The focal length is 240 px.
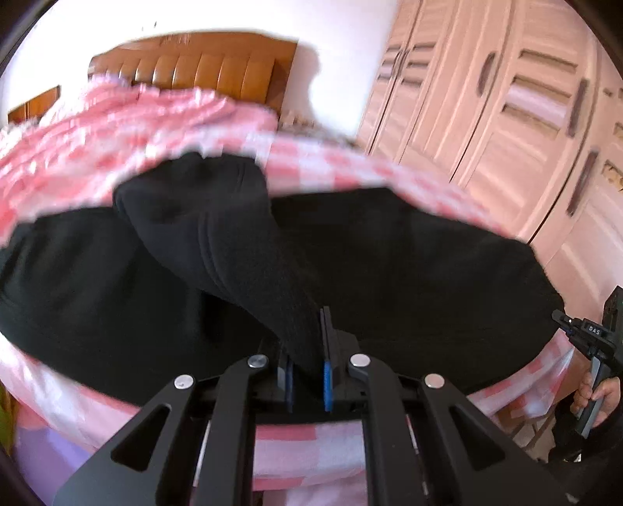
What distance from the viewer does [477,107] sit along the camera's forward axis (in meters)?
0.570

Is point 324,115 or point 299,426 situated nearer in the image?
point 299,426

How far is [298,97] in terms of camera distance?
1516 millimetres

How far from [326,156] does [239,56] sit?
1.375 m

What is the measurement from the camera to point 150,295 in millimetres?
169

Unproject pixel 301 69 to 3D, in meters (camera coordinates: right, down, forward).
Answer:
(-0.062, -1.367, 1.356)

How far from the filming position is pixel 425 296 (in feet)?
0.735

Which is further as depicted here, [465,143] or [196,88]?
[196,88]

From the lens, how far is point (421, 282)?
0.777 ft

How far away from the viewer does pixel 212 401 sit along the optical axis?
6.3cm

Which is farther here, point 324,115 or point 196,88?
point 324,115

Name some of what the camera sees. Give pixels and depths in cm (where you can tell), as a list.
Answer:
- black pants (350, 265): 23.3 cm
- pink checked bed (311, 447): 12.7 cm
- wardrobe (525, 116)

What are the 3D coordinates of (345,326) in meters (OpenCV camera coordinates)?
(0.027, 0.054, 0.181)

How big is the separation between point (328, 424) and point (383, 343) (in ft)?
0.250

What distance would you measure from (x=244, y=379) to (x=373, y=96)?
6.146ft

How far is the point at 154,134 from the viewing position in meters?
0.443

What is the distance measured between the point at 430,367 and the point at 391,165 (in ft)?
1.780

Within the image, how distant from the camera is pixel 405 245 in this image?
0.933 feet
